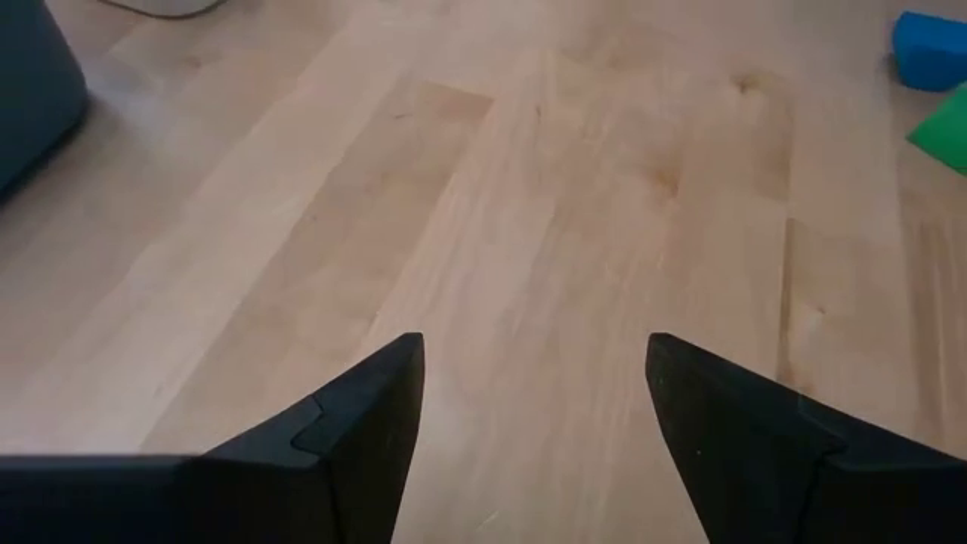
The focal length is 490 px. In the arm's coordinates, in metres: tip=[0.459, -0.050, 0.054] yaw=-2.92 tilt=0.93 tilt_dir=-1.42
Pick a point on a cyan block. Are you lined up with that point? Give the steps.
Cyan block: pixel (928, 37)
Where the gripper would land if it went straight down: (502, 433)
Offset right in the picture ~ 0.212 m
Offset up in the picture ~ 0.188 m
Picture right, in the arm's axes = (cos(yaw), sin(yaw)) = (cos(-2.92), sin(-2.92)) = (-0.976, -0.220)
Picture up, in the arm's axes = (-sin(yaw), cos(yaw)) = (0.220, -0.976)
Move = offset right * picture right + offset up * picture up = 0.212 * (-0.976, -0.220) + 0.188 * (0.220, -0.976) = (-0.166, -0.230) m
New position = tip + move = (0.459, -0.050) + (-0.166, -0.230) = (0.293, -0.280) m
Distance to move = sqrt((-0.166)**2 + (-0.230)**2) = 0.284 m
Lined up (within 0.02 m)? 0.284 >= 0.02, so no
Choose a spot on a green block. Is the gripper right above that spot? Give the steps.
Green block: pixel (939, 136)
Where the gripper would land if it went straight down: (502, 433)
Offset right in the picture ~ 0.202 m
Offset up in the picture ~ 0.134 m
Picture right, in the arm's axes = (cos(yaw), sin(yaw)) = (cos(-2.92), sin(-2.92)) = (-0.976, -0.220)
Picture up, in the arm's axes = (-sin(yaw), cos(yaw)) = (0.220, -0.976)
Move = offset right * picture right + offset up * picture up = 0.202 * (-0.976, -0.220) + 0.134 * (0.220, -0.976) = (-0.168, -0.175) m
New position = tip + move = (0.459, -0.050) + (-0.168, -0.175) = (0.291, -0.225) m
Distance to move = sqrt((-0.168)**2 + (-0.175)**2) = 0.243 m
Lined up (within 0.02 m)? 0.243 >= 0.02, so no
